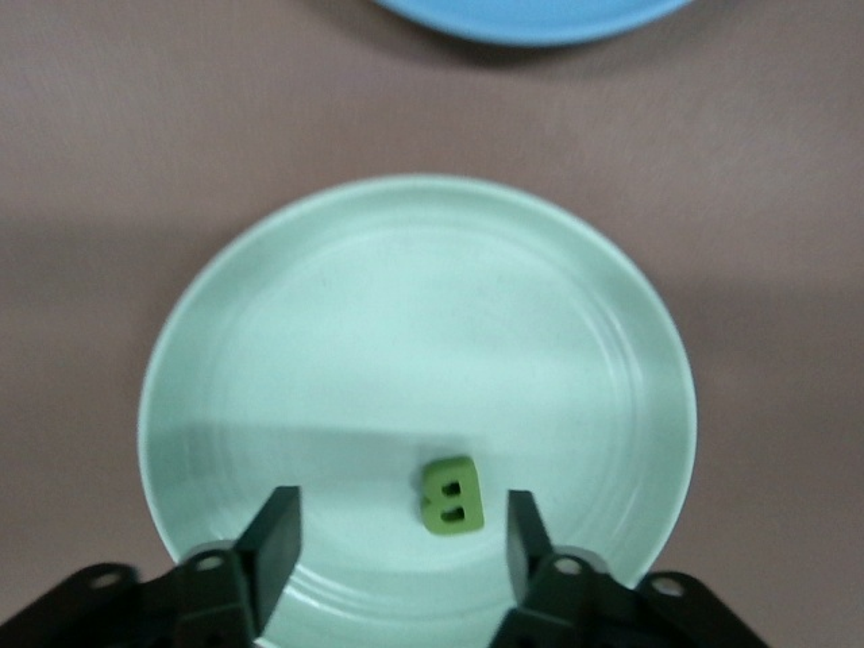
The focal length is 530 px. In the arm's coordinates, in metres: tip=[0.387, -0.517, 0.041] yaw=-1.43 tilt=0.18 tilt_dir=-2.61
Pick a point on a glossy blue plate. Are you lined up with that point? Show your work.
Glossy blue plate: at (527, 23)
Spot straight below the gripper: (402, 460)
Error right in the image: about 0.044 m
Error up in the image: about 0.151 m
Image right, in the arm's axes = (cos(yaw), sin(yaw)) = (cos(-1.43), sin(-1.43)) = (0.140, -0.990)
Image up, in the arm's axes = (-sin(yaw), cos(yaw)) = (0.990, 0.140)
Move = error right * image right + error up * image up = 0.044 * (0.140, -0.990) + 0.151 * (0.990, 0.140) = (0.156, -0.022) m
Target = tip + move = (0.387, -0.517) + (0.156, -0.022) = (0.543, -0.539) m
Distance to move = sqrt(0.156^2 + (-0.022)^2) = 0.158 m
Lined up (within 0.02 m)? 0.158 >= 0.02, so no
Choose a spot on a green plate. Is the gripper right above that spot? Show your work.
Green plate: at (402, 323)
Spot straight below the gripper: (402, 460)
Error right in the image: about 0.003 m
Error up in the image: about 0.055 m
Image right, in the arm's axes = (cos(yaw), sin(yaw)) = (cos(-1.43), sin(-1.43)) = (0.140, -0.990)
Image up, in the arm's axes = (-sin(yaw), cos(yaw)) = (0.990, 0.140)
Move = error right * image right + error up * image up = 0.003 * (0.140, -0.990) + 0.055 * (0.990, 0.140) = (0.055, 0.005) m
Target = tip + move = (0.387, -0.517) + (0.055, 0.005) = (0.442, -0.512) m
Distance to move = sqrt(0.055^2 + 0.005^2) = 0.055 m
Lined up (within 0.02 m)? 0.055 >= 0.02, so no
